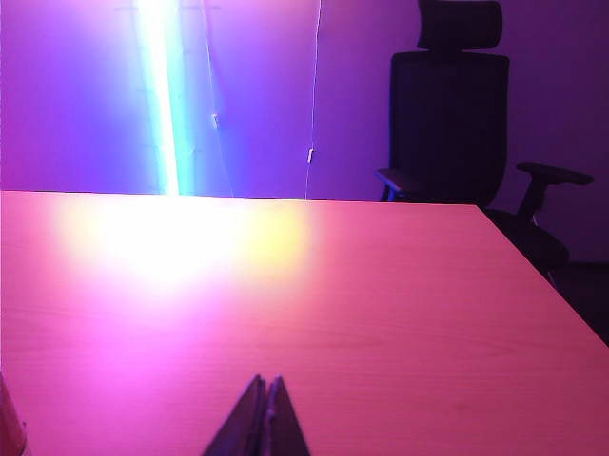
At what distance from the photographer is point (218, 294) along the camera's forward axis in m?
0.458

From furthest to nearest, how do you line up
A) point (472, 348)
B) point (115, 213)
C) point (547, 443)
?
point (115, 213), point (472, 348), point (547, 443)

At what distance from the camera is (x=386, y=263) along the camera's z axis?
0.532 metres

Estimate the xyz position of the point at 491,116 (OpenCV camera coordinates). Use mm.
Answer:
(621, -378, 1488)

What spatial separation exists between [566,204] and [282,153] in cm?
136.7

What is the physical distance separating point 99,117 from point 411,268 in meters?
1.724

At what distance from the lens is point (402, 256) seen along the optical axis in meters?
0.552

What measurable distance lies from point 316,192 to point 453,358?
1572 millimetres

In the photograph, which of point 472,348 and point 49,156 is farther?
point 49,156

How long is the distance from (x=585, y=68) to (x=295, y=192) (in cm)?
127.8

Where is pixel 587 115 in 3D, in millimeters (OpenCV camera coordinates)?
(1152, -463, 1803)

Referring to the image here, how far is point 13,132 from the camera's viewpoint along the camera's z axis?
1.844 m

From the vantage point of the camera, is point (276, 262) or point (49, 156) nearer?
point (276, 262)

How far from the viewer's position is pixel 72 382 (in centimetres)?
34.0

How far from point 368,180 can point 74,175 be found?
1.299 m

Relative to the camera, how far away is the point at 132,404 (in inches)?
12.62

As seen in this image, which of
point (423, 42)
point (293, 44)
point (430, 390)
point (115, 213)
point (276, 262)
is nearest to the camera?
point (430, 390)

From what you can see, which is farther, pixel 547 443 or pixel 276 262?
pixel 276 262

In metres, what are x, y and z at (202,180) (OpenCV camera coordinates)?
(-0.481, -0.204, 1.930)

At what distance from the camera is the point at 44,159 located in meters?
1.890

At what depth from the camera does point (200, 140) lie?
186.1 cm

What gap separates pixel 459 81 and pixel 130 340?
1383mm

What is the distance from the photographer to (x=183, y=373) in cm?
35.0
